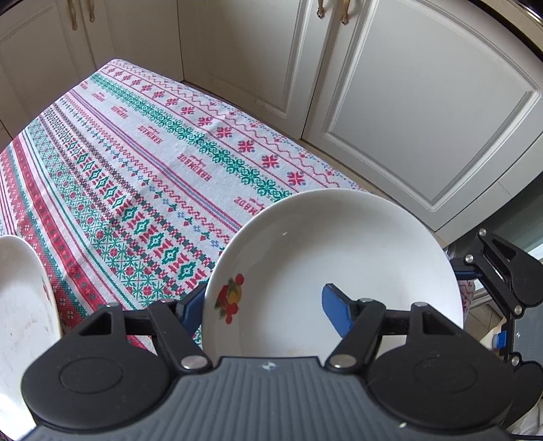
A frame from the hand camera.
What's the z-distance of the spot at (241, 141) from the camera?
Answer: 23.1 cm
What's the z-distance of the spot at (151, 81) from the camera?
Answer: 26.8 cm
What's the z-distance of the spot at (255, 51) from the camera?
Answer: 66.9 cm
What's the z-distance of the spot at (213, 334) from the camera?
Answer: 13.0 cm
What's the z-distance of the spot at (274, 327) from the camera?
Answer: 15.0 cm
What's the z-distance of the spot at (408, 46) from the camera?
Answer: 40.5 cm
